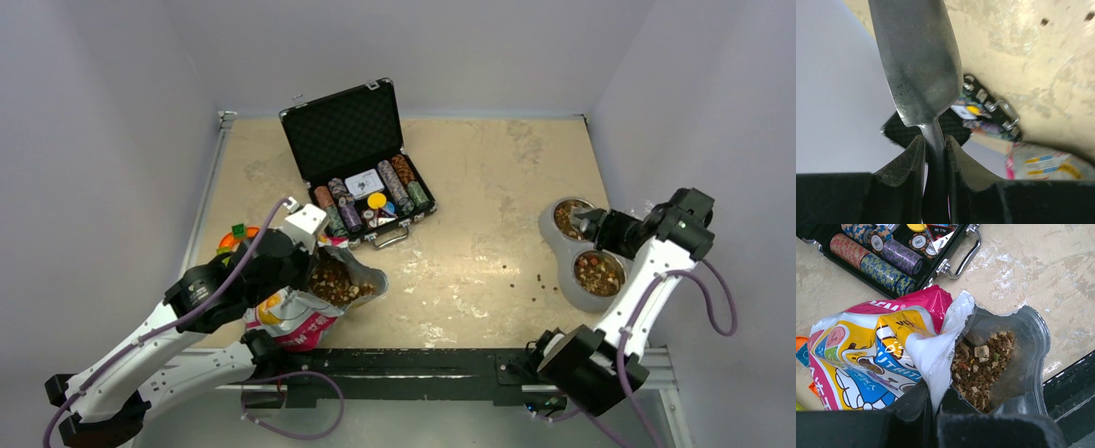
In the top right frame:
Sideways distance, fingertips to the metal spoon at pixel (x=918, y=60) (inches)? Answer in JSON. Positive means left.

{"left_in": 0.3}

